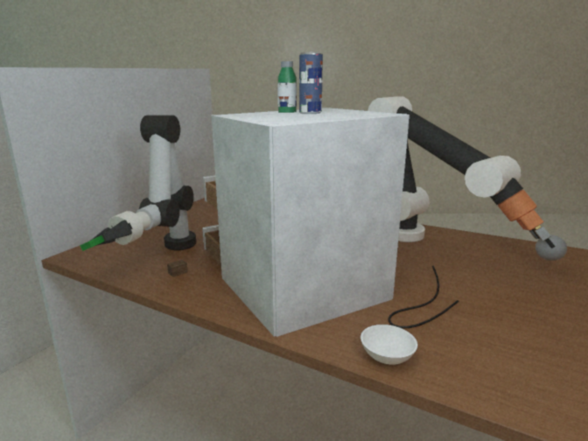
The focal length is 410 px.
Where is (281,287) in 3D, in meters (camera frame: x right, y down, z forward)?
(-0.027, 0.138, 0.839)

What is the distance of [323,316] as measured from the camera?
92.3 centimetres

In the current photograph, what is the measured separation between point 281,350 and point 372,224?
13.22 inches

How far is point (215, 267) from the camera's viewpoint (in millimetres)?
1187

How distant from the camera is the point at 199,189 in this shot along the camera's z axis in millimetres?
1855

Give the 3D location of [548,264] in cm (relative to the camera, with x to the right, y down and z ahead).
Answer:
(71.8, 12.6, 122.0)

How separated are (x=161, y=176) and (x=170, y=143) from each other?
10.7cm

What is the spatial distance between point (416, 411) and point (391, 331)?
990 mm

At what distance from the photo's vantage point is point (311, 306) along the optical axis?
2.938 ft

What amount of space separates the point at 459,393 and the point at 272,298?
0.37 metres

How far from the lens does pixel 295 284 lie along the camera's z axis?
85.5 centimetres

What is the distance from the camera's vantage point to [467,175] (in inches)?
44.94

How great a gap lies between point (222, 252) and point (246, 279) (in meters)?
0.15

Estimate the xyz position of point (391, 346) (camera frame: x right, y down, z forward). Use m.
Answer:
(0.195, 0.253, 0.840)

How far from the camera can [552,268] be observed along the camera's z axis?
1.20 m

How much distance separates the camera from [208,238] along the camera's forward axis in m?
1.23

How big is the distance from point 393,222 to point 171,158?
671 millimetres

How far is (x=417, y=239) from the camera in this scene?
1375mm
